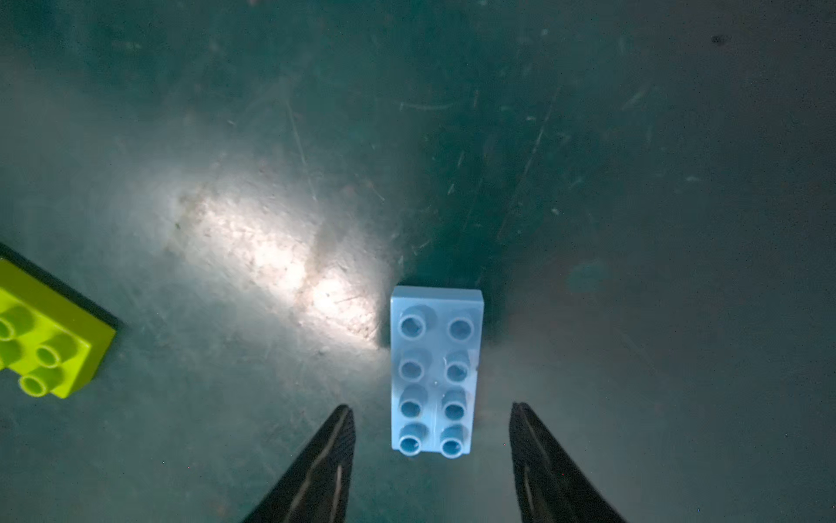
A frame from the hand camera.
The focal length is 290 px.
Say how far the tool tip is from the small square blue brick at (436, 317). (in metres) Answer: approx 0.033 m
